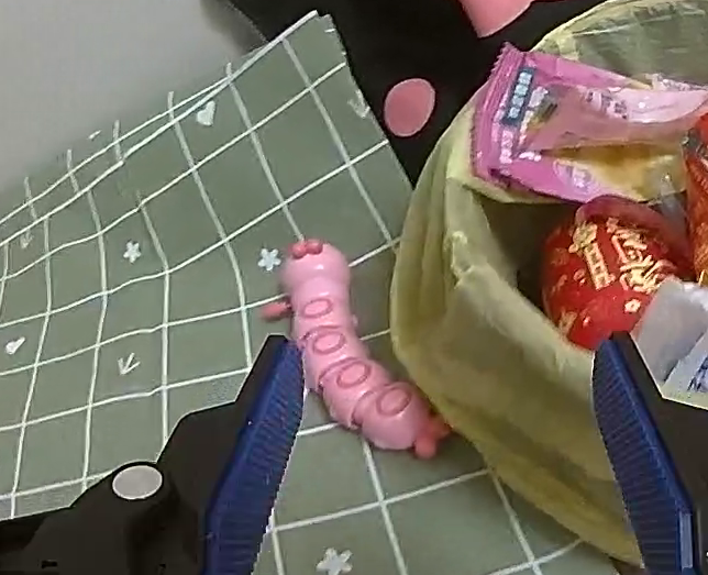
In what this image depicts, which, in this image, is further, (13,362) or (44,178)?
(44,178)

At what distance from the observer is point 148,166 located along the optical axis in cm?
43.4

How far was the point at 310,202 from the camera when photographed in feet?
1.28

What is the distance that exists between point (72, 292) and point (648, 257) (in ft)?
1.21

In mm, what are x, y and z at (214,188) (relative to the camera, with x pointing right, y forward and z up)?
(-87, 415, 60)

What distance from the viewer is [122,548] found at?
72 millimetres

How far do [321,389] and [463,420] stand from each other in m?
0.09

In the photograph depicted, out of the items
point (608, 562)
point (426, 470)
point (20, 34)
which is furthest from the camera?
point (20, 34)

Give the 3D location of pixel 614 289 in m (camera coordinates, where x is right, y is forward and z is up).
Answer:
(0.089, 0.222, -0.002)

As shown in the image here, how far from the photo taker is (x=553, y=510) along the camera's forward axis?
0.750ft

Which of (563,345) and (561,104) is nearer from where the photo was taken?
(563,345)

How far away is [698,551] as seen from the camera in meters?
0.07

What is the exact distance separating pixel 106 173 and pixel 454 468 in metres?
0.32

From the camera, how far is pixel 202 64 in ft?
1.54

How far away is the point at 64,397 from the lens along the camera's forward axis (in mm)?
370

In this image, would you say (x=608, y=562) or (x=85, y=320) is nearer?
(x=608, y=562)

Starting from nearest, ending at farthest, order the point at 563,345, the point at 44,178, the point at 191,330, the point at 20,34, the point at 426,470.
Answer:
the point at 563,345 → the point at 426,470 → the point at 191,330 → the point at 20,34 → the point at 44,178

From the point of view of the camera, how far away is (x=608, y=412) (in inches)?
4.20

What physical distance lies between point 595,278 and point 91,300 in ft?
1.08

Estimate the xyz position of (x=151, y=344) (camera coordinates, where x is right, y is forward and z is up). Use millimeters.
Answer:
(-119, 387, -36)

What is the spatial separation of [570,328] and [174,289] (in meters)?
0.27

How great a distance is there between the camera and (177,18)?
1.464ft

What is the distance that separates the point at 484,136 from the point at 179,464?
185 mm
